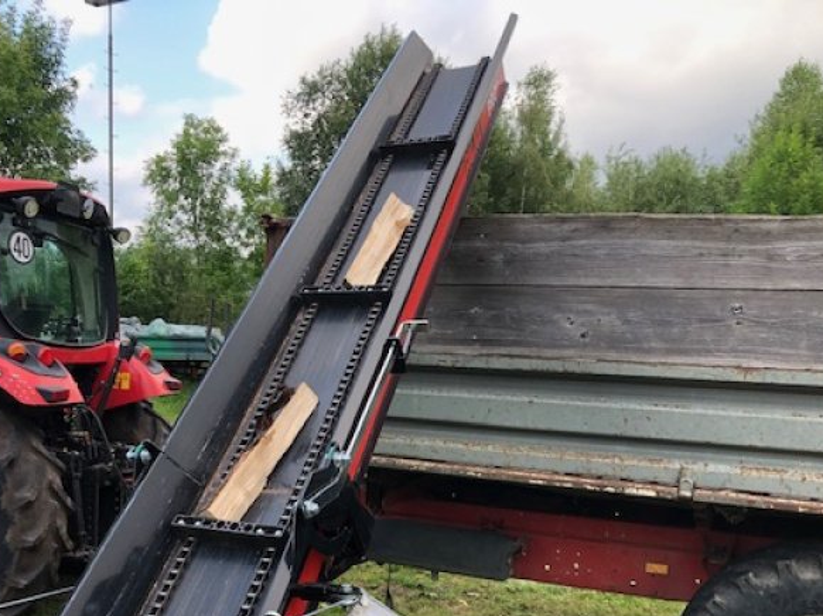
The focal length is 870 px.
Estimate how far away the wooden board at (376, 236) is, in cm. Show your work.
Endpoints: (403, 201), (355, 288)
Physical size ≈ 33.1 cm
Size in the image = √((403 − 355)² + (288 − 201)²) = 99 px
Depth = focal length × physical size / size in the image = 870 × 33.1 / 99 = 290.9 cm
